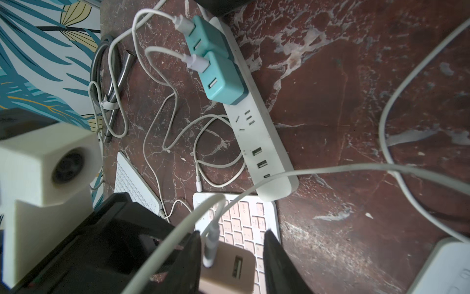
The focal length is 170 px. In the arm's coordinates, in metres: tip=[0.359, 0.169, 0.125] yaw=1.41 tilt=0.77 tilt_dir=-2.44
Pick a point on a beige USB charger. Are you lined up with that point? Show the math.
Beige USB charger: pixel (228, 272)
Spot straight below the gripper: (284, 198)
Offset right in the picture ≈ -0.007 m
Offset up in the picture ≈ -0.025 m
Picture right, in the arm's axes = (cos(yaw), sin(yaw)) = (cos(1.41), sin(1.41)) = (0.160, 0.987)
Picture up, in the arm's axes = (-sin(yaw), cos(yaw)) = (-0.987, 0.160)
Move = offset right × picture right + offset up × picture up = -0.007 × (0.160, 0.987) + (-0.025) × (-0.987, 0.160) = (0.024, -0.011) m
New position = tip + move = (0.359, 0.169) + (0.024, -0.011) = (0.383, 0.158) m
Length of the move = √(0.024² + (-0.011)²) = 0.026 m
Lined up (within 0.02 m)? 0.026 ≥ 0.02, so no
